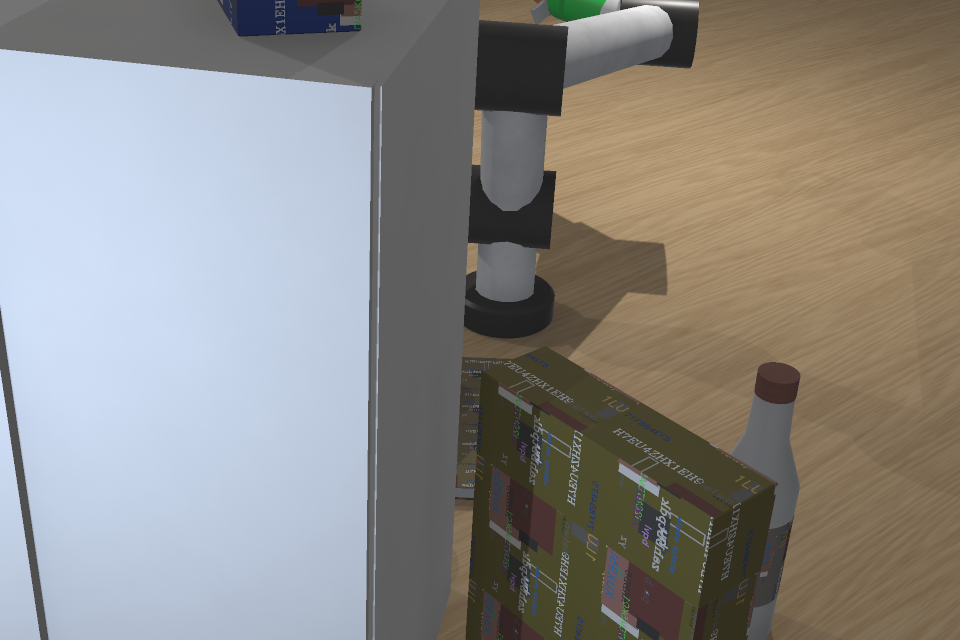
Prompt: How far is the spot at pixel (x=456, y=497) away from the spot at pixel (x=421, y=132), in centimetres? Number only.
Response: 54.2

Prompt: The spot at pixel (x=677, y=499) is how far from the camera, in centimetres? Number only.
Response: 71.4

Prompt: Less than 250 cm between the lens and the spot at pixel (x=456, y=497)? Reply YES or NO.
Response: YES.

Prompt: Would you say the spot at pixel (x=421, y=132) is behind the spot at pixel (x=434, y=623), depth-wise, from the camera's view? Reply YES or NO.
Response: NO.

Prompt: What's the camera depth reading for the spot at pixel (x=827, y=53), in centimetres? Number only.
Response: 245.5

